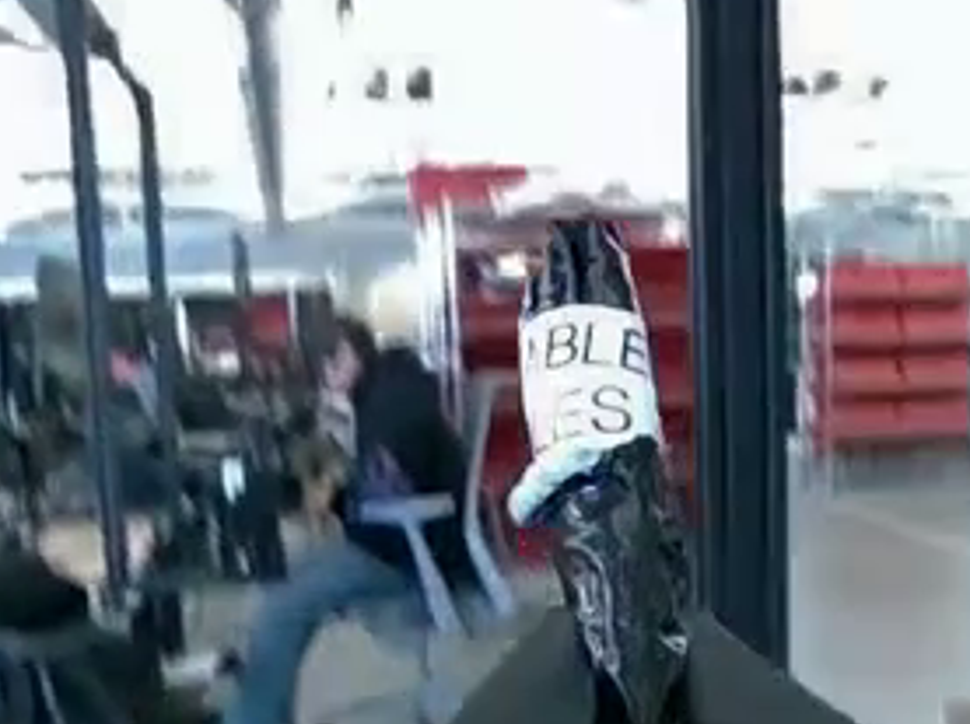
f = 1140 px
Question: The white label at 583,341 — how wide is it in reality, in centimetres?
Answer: 1.0 centimetres

